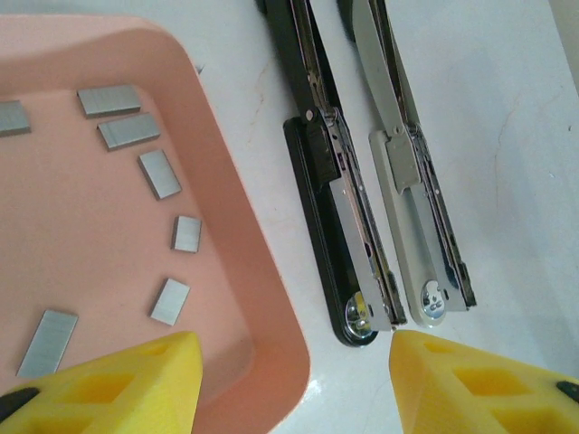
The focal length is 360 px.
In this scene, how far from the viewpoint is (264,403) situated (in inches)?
6.35

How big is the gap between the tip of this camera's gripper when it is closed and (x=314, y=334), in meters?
0.13

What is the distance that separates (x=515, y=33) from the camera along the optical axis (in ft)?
1.46

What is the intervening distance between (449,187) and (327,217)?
5.97 inches

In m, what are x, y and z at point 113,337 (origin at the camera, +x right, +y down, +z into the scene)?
(-0.079, 0.054, 0.158)

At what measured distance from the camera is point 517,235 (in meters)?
0.36

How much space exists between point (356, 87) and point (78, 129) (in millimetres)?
195

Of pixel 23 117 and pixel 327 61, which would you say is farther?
pixel 327 61

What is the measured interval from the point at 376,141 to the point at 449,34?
0.617 feet

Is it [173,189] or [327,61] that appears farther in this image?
[327,61]

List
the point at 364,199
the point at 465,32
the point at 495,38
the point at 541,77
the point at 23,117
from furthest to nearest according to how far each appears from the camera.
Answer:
the point at 541,77 > the point at 495,38 > the point at 465,32 > the point at 364,199 > the point at 23,117

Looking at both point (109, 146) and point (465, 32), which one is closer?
point (109, 146)

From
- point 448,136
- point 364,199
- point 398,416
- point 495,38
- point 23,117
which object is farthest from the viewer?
point 495,38

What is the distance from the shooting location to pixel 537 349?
347mm

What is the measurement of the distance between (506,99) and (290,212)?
0.33 m

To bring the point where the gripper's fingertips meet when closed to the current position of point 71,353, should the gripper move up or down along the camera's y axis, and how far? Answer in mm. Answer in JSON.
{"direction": "down", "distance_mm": 23}

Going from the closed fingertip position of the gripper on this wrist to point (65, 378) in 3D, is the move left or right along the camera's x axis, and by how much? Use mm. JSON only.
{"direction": "left", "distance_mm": 45}

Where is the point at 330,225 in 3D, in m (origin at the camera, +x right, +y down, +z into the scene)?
(0.025, 0.006, 0.223)

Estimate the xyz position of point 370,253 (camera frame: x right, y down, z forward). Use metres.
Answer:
(0.048, 0.022, 0.211)

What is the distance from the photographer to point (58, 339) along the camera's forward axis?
0.14 meters

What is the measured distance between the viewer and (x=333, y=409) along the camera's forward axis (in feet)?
0.70

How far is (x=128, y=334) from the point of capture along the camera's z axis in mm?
161

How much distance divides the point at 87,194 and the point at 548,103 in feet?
1.80

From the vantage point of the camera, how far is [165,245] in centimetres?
17.7

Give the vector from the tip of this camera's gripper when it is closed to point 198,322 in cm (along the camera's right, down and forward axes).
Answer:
(-4.8, 1.8, 8.5)

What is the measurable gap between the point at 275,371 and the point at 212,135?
117 millimetres

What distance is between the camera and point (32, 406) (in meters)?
0.06
